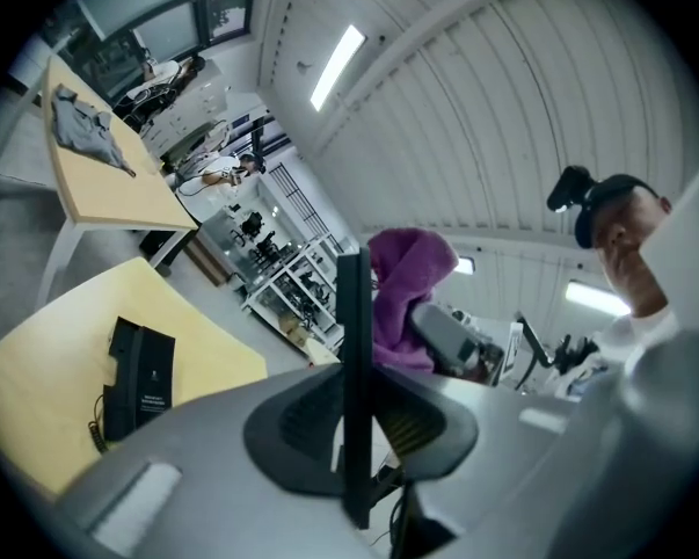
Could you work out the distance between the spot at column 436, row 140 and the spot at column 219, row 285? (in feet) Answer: 10.8
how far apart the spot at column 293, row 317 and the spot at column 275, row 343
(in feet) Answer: 1.8
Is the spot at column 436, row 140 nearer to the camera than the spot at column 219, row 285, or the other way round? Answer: spot at column 436, row 140
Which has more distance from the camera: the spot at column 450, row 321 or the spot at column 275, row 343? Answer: spot at column 275, row 343
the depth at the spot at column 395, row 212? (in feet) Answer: 8.5
